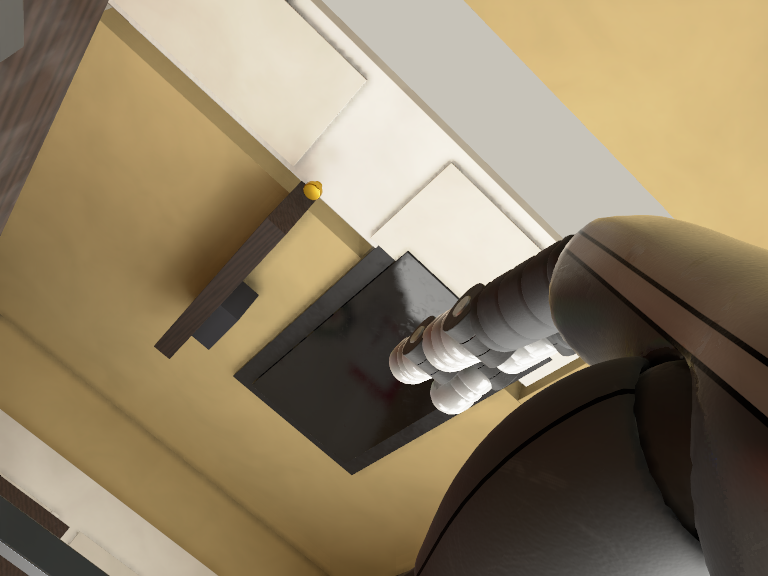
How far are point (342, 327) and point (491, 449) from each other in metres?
2.541

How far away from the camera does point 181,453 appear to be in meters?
3.618

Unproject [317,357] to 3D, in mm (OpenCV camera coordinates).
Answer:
(-268, 280, 2765)

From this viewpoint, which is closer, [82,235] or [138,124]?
[138,124]

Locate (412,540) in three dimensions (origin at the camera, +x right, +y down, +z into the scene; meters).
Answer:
(0.140, 1.239, 3.368)

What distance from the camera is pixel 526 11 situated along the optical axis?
1816mm

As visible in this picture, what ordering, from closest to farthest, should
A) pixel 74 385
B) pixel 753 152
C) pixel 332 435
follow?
1. pixel 753 152
2. pixel 332 435
3. pixel 74 385

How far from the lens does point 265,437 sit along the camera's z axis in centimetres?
328.8

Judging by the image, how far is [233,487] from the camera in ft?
11.935

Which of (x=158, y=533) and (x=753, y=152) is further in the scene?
(x=158, y=533)

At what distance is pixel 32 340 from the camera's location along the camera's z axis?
11.394 ft

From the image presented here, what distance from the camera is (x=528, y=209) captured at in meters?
2.134

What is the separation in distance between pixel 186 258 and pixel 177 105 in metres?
0.660

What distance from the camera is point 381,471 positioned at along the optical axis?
123.57 inches

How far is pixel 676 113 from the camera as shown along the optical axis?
1836 mm

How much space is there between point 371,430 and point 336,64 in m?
1.545

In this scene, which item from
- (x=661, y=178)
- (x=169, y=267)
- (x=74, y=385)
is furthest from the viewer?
(x=74, y=385)

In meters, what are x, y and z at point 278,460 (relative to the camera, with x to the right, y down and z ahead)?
(-0.517, 0.845, 3.360)

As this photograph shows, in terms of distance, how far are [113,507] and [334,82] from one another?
228.9 cm

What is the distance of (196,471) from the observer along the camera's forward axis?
3.655 metres

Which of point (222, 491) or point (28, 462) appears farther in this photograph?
point (222, 491)

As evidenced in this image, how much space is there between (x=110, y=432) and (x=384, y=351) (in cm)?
170.4

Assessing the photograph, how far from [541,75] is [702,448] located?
196.4cm
